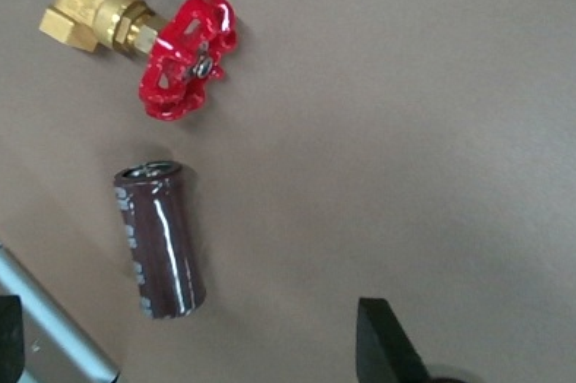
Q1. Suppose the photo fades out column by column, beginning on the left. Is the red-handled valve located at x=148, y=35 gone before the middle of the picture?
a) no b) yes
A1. b) yes

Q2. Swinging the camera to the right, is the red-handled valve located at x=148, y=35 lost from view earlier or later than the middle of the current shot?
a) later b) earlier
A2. b) earlier

